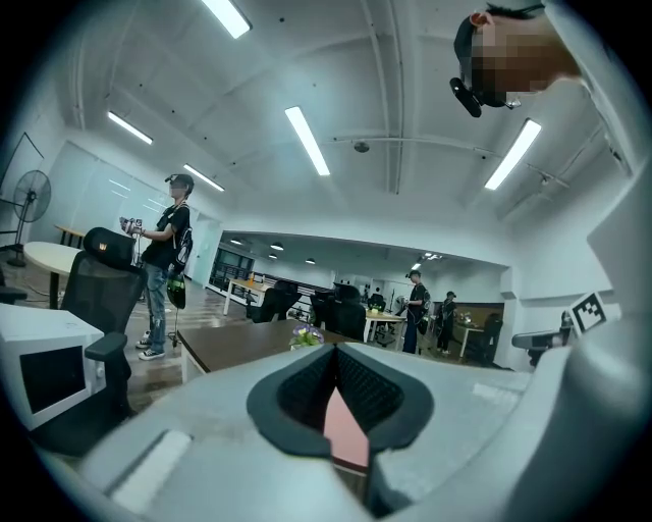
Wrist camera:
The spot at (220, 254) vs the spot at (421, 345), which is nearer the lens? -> the spot at (421, 345)
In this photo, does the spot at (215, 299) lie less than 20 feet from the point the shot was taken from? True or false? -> true
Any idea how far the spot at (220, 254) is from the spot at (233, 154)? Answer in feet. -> approximately 10.7 feet
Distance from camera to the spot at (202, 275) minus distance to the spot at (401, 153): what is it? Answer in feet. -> approximately 7.1 feet
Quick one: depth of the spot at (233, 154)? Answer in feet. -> approximately 9.4 feet
